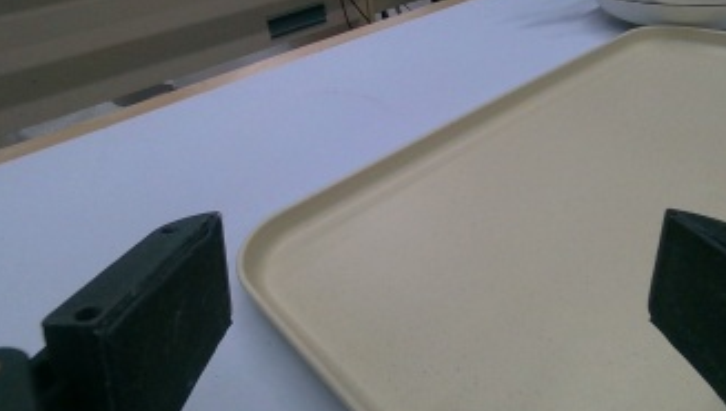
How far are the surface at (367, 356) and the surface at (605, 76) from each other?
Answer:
about 27.2 centimeters
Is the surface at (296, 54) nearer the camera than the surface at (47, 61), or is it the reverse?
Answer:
the surface at (296, 54)
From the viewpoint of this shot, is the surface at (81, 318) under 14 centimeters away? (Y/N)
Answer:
Y
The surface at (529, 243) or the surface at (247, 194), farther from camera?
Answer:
the surface at (247, 194)
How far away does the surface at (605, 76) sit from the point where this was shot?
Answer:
about 32.8 centimeters
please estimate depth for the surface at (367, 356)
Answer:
about 17.1 centimeters
